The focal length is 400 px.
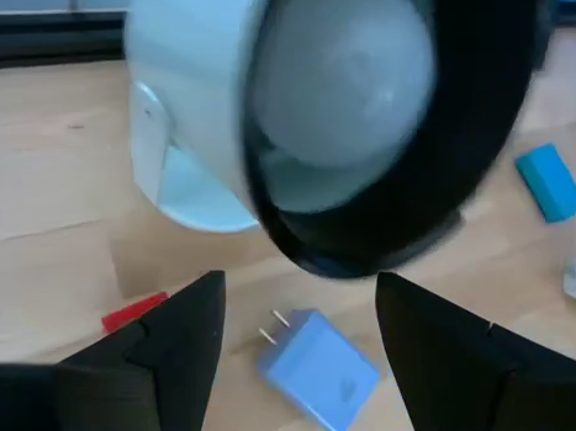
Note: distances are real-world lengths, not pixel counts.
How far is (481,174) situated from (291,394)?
0.479 ft

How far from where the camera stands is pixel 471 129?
0.143 m

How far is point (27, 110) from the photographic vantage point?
22.2 centimetres

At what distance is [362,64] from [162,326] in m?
0.090

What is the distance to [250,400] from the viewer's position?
0.230 meters

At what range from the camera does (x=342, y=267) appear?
12.6 cm

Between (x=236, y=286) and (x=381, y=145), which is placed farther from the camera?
(x=236, y=286)

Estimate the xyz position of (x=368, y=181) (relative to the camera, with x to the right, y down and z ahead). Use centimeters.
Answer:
(3.2, -1.3, 16.2)

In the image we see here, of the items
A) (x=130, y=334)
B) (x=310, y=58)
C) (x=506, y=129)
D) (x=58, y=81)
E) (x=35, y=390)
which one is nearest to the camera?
(x=35, y=390)

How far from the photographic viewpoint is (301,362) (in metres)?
0.217

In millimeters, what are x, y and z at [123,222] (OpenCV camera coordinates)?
(-96, 4, 227)

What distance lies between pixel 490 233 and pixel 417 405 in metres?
0.283

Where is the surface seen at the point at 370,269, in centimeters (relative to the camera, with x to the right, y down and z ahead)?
(2.7, 1.8, 13.2)

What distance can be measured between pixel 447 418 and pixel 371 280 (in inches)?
8.20

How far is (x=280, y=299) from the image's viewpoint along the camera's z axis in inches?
9.90

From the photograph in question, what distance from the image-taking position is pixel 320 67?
115 millimetres

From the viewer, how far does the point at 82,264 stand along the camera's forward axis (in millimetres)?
213

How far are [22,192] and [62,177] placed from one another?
22 millimetres

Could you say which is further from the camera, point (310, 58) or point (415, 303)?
point (310, 58)

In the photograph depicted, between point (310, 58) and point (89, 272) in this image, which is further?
point (89, 272)

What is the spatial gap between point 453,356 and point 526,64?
0.100m

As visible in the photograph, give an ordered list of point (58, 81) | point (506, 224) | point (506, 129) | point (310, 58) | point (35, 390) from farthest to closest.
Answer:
1. point (506, 224)
2. point (58, 81)
3. point (506, 129)
4. point (310, 58)
5. point (35, 390)

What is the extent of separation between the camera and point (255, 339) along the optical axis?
0.786 feet
